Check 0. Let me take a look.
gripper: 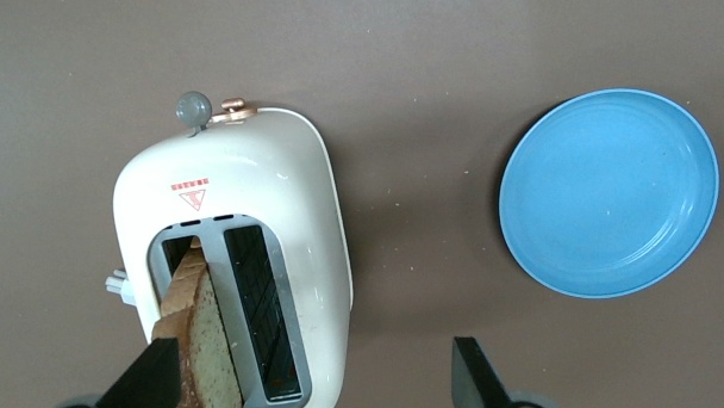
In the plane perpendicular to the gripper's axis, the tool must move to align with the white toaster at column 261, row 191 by 4.2 cm left and 4.0 cm up.
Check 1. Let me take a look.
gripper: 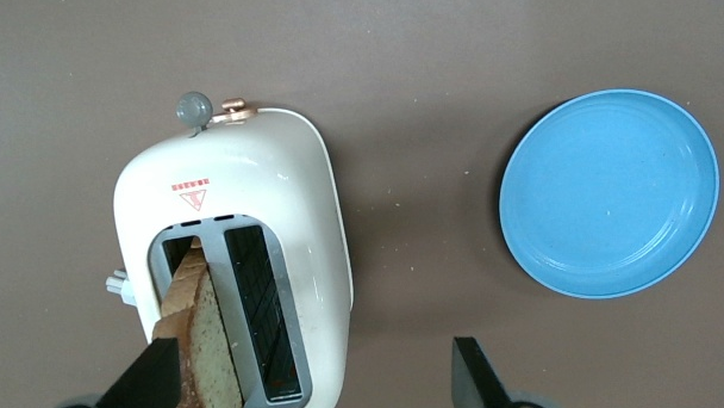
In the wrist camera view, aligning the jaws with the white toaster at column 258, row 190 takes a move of 4.4 cm left and 4.1 cm up.
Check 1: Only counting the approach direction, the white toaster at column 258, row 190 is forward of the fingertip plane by 12.2 cm.
